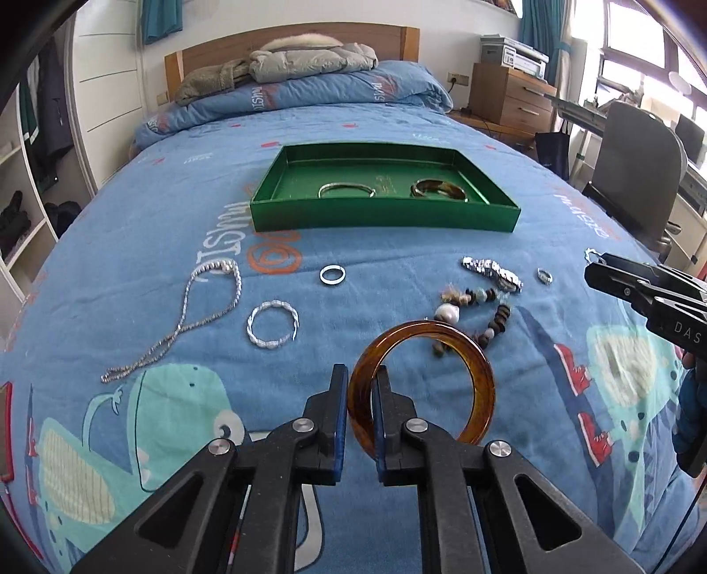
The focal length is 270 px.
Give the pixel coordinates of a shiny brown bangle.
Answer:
(441, 375)

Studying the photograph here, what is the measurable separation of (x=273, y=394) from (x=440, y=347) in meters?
0.115

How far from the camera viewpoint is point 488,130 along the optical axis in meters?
1.301

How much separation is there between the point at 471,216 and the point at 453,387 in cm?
19.3

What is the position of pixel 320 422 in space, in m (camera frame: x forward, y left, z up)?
(0.080, 0.012, -0.038)

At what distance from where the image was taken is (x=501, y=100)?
1180mm

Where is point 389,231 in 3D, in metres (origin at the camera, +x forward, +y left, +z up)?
(0.270, -0.031, 0.071)

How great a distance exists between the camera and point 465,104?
1.502 m

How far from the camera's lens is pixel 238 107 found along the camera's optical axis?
0.876 metres

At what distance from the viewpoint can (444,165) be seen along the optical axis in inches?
16.64

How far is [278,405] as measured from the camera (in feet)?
0.513

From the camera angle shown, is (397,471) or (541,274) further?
(541,274)

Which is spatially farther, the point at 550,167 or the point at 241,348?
the point at 550,167

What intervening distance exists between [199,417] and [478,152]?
2.269 feet

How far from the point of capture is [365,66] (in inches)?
36.69

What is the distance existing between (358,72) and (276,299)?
4.239 ft

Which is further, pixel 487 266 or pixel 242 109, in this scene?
pixel 242 109

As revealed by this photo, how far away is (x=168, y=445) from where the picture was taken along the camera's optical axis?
0.129m
